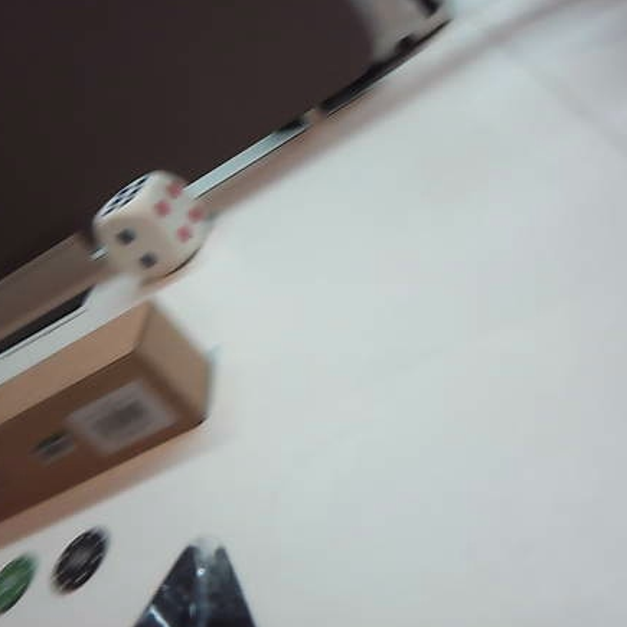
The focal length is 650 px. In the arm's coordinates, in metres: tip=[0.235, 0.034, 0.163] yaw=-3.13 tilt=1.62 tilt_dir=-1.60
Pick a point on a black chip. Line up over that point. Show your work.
Black chip: pixel (81, 558)
Spot straight below the gripper: below the image
Error right in the image ≈ -0.212 m
Error up in the image ≈ 0.192 m
Image right, in the arm's axes = (cos(yaw), sin(yaw)) = (cos(-3.13), sin(-3.13)) = (-1.000, -0.012)
Image up, in the arm's axes = (-sin(yaw), cos(yaw)) = (0.012, -1.000)
Move = error right * image right + error up * image up = -0.212 * (-1.000, -0.012) + 0.192 * (0.012, -1.000) = (0.214, -0.189) m
New position = tip + move = (0.235, 0.034) + (0.214, -0.189) = (0.449, -0.155) m
Length of the move = sqrt(0.214^2 + (-0.189)^2) = 0.286 m
Lined up before the move (within 0.02 m)? 0.286 >= 0.02, so no
